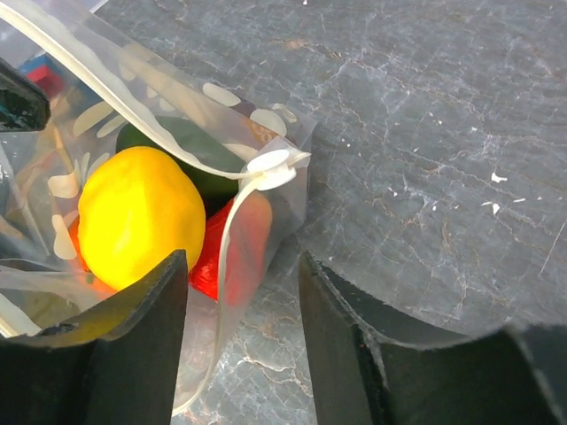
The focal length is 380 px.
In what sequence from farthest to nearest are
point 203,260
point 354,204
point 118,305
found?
point 354,204, point 203,260, point 118,305

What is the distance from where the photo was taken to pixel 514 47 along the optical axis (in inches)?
13.66

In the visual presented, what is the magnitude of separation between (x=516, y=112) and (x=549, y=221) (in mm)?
94

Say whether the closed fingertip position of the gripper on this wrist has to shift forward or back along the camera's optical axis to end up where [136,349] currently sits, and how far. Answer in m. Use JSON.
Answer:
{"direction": "back", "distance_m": 0.074}

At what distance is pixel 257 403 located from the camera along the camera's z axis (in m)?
0.29

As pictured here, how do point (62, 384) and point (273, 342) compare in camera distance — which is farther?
point (273, 342)

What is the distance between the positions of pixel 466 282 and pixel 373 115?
0.525 feet

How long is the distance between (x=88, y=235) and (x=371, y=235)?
0.707 ft

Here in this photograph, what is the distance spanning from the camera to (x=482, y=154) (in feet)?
1.05

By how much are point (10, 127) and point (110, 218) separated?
57 millimetres

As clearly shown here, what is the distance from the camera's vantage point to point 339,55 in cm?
38.2

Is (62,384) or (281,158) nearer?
(62,384)

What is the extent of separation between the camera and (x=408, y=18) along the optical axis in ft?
1.25

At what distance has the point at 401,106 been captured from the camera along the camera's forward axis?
34.9 centimetres

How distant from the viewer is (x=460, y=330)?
0.28 metres

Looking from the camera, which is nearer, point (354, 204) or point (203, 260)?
point (203, 260)

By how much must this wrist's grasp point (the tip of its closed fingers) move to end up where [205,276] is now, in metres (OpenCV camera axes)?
(-0.028, 0.019, 0.063)

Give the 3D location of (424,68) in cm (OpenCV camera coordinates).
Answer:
(12.6, -13.0, 35.8)

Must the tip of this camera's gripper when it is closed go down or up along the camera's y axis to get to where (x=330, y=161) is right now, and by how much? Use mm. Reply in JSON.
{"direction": "up", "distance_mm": 62}

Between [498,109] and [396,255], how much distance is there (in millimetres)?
149

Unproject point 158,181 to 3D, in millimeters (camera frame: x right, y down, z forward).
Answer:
(-61, -15, 182)

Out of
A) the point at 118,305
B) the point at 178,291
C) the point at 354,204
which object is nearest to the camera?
the point at 118,305

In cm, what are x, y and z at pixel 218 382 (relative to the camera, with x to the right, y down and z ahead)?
(-5.2, 13.6, 30.0)

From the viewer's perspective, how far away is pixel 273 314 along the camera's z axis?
1.015 feet

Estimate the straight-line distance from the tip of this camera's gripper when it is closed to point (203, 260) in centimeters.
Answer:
6.9

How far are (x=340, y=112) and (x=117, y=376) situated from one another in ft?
1.08

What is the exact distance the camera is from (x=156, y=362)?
9.0 cm
